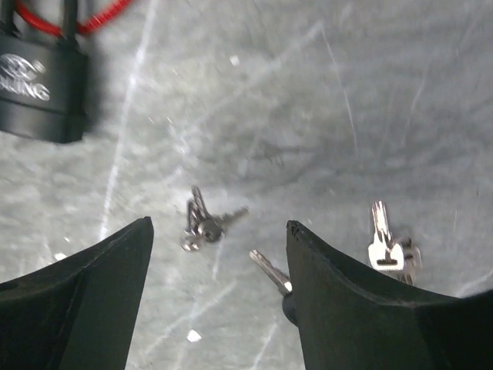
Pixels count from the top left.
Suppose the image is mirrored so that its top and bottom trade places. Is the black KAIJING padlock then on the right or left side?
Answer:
left
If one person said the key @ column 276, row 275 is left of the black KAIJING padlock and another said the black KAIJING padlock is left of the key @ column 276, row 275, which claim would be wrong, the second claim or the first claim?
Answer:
the first claim
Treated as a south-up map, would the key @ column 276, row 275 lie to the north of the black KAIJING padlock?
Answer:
yes
